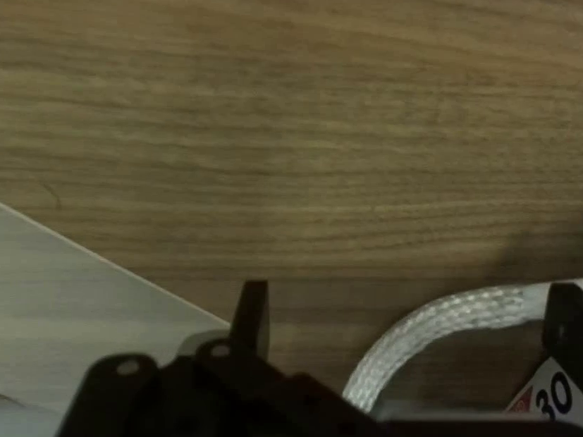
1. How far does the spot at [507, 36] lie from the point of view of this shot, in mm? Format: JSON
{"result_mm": 131}
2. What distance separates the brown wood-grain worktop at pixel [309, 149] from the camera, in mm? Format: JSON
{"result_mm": 149}
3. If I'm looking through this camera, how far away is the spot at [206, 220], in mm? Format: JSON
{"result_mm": 164}
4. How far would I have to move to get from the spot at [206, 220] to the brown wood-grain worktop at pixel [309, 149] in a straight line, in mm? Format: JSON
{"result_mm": 40}
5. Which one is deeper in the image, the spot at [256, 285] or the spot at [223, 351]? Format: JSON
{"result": "spot at [256, 285]"}
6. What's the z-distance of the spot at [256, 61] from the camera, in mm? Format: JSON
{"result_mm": 132}
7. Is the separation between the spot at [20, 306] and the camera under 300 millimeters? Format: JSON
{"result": true}
